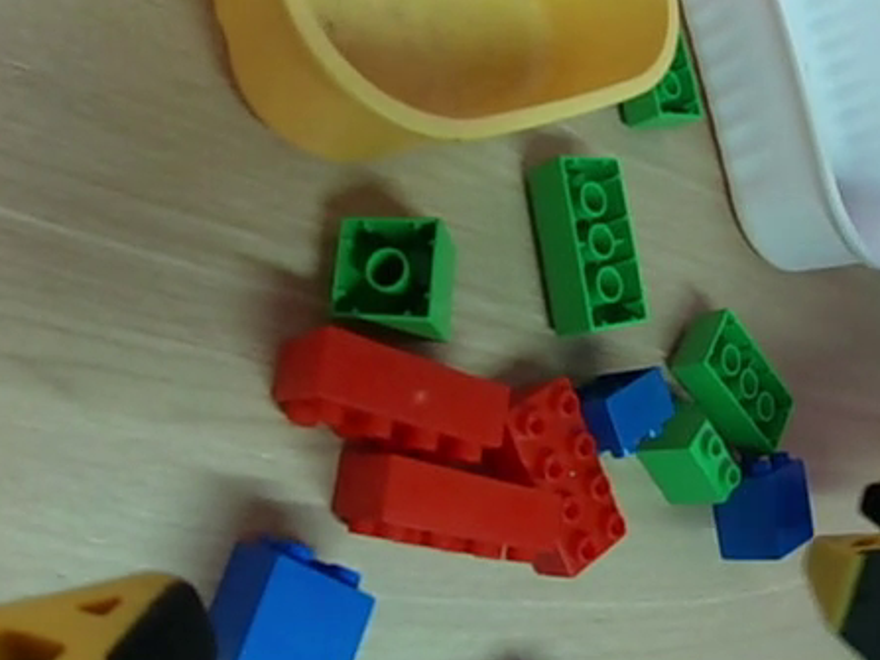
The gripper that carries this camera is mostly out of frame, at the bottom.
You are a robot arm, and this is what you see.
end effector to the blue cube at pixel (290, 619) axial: 6.2 centimetres.
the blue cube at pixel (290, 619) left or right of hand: Left.
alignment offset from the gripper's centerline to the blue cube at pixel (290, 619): Left by 6.8 centimetres and down by 8.8 centimetres.
